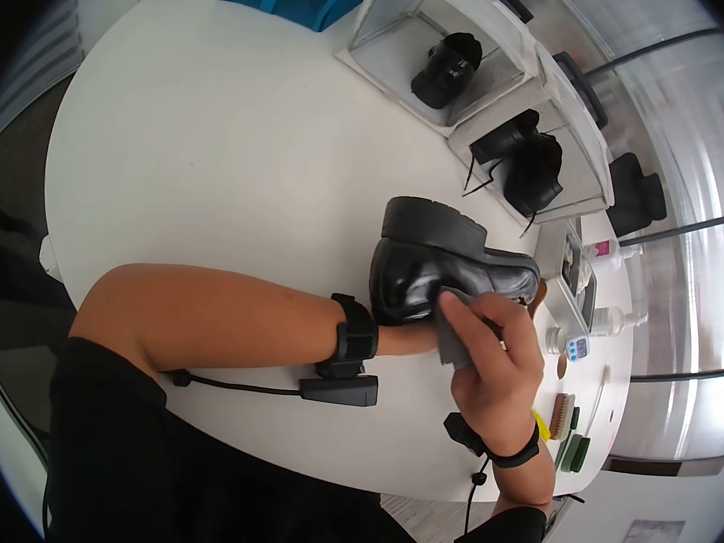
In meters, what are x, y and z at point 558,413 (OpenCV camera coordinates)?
(0.424, 0.308, 0.431)

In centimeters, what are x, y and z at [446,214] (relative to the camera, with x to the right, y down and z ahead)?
(6.4, -4.4, 20.2)

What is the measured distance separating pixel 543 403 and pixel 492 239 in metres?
0.382

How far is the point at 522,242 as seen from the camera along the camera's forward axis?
0.442m

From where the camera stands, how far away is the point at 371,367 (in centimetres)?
26.5

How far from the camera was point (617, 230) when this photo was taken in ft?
3.958

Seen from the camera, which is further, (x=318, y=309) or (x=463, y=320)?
(x=318, y=309)

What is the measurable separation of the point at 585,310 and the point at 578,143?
1.321ft

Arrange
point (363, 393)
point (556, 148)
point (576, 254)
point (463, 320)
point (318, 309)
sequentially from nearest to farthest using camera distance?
point (463, 320), point (318, 309), point (363, 393), point (556, 148), point (576, 254)

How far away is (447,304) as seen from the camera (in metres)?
0.193

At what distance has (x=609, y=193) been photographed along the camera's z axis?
27.9 cm

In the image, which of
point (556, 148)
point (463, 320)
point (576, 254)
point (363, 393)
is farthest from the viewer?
point (576, 254)

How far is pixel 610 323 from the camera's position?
0.464 meters

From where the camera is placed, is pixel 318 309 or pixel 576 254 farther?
pixel 576 254

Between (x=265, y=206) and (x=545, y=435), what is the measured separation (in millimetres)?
621

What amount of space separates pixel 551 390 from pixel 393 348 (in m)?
0.477

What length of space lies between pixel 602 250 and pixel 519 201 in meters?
0.370

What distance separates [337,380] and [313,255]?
0.116 m

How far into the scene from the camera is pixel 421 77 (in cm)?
34.1

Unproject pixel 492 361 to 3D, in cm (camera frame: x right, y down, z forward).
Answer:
(8.4, 5.8, 15.8)

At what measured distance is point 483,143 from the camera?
1.181 ft

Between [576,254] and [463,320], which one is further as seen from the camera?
[576,254]

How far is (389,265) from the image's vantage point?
0.712 feet
